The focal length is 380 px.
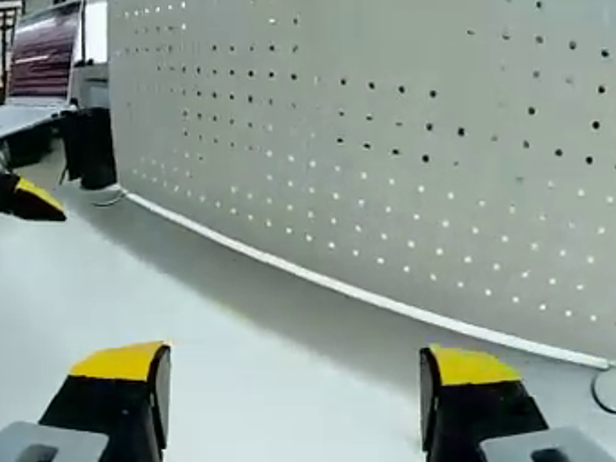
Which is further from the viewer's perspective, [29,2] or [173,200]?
[29,2]

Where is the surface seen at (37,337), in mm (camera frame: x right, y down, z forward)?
(-241, 109, 277)

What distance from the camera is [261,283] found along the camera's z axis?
397 mm

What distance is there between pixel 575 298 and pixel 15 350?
1.571 feet

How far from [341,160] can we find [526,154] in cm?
15.8

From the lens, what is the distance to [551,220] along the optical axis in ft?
0.830

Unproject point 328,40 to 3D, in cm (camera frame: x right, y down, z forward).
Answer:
(1.9, -15.8, 29.3)

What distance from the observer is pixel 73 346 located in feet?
0.919

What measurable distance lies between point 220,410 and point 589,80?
1.139 ft

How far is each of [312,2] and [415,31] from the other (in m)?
0.096

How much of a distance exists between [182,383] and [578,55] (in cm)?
37.3

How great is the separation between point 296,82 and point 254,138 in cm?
7.8

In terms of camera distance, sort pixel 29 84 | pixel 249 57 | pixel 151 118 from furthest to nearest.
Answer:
pixel 29 84, pixel 151 118, pixel 249 57

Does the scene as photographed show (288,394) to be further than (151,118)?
No

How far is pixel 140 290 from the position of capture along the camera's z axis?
0.366 meters

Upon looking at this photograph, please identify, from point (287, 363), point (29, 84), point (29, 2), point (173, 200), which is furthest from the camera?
point (29, 2)

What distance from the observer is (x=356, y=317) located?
35.4cm

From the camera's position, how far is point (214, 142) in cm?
41.1

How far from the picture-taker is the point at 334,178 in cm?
34.4

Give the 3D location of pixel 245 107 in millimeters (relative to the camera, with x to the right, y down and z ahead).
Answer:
(-63, -123, 368)

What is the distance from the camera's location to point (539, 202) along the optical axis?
254 millimetres

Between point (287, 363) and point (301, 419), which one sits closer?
point (301, 419)

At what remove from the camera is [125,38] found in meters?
0.437
